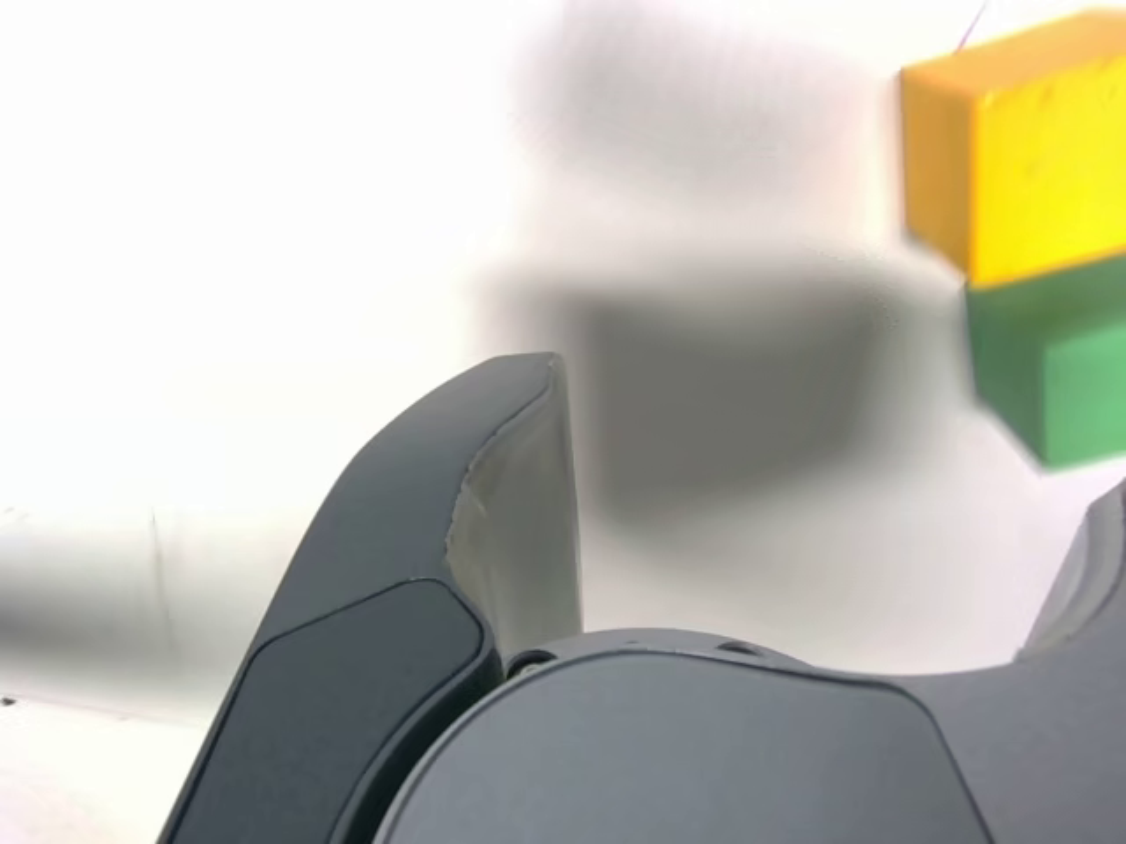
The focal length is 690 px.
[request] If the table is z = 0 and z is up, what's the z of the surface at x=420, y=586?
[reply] About 131 millimeters
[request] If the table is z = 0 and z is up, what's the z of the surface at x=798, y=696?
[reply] About 148 millimeters
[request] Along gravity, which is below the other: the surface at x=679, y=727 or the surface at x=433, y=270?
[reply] The surface at x=433, y=270
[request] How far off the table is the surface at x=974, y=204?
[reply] About 37 millimeters
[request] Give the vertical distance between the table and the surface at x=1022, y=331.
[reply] About 29 millimeters
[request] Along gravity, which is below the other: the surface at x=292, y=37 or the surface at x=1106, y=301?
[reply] The surface at x=292, y=37
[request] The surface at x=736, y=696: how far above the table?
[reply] About 147 millimeters
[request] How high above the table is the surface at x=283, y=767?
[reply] About 150 millimeters
